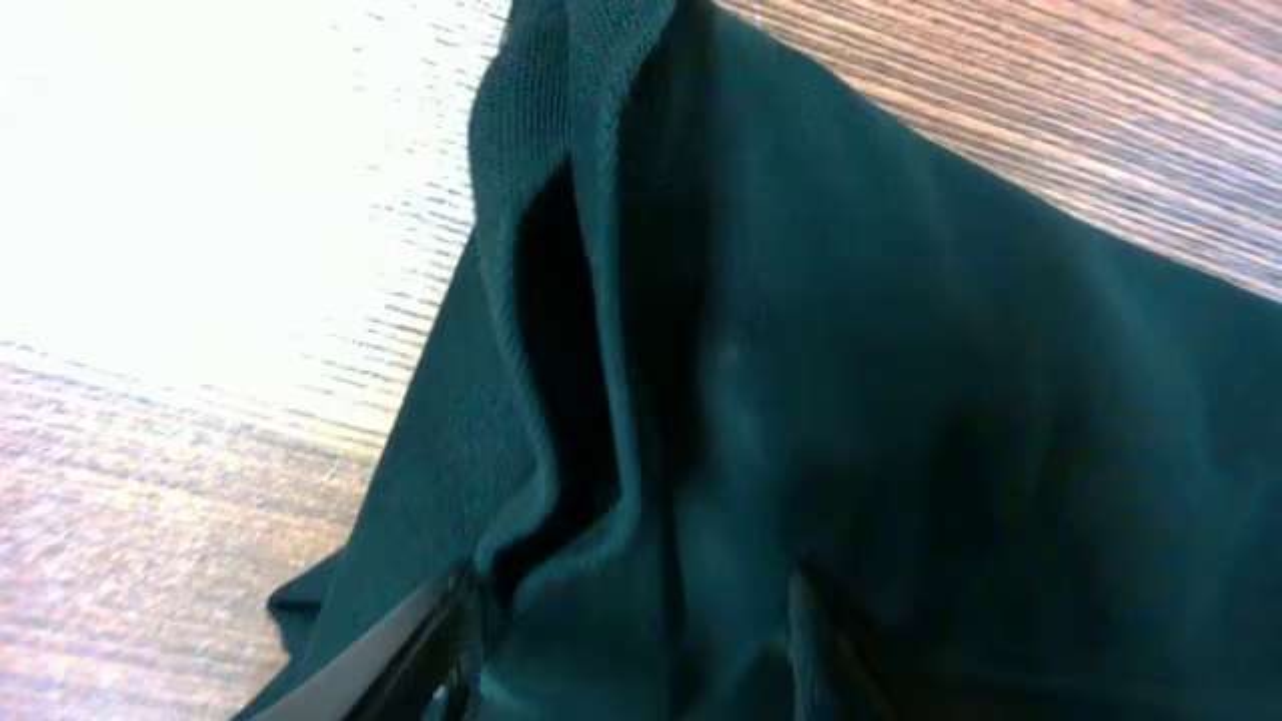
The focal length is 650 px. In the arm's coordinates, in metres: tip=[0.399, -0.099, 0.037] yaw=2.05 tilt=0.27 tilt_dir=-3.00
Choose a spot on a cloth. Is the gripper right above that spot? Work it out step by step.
Cloth: pixel (798, 359)
Spot straight below the gripper: (621, 491)
Error right in the image ~ 0.037 m
Error up in the image ~ 0.026 m
Image right, in the arm's axes = (cos(yaw), sin(yaw)) = (cos(2.05), sin(2.05)) = (-0.461, 0.887)
Image up, in the arm's axes = (-sin(yaw), cos(yaw)) = (-0.887, -0.461)
Move = error right * image right + error up * image up = 0.037 * (-0.461, 0.887) + 0.026 * (-0.887, -0.461) = (-0.040, 0.021) m
Target = tip + move = (0.399, -0.099) + (-0.040, 0.021) = (0.359, -0.078) m
Length of the move = sqrt((-0.040)**2 + 0.021**2) = 0.045 m
Lined up (within 0.02 m)? 0.045 >= 0.02, so no
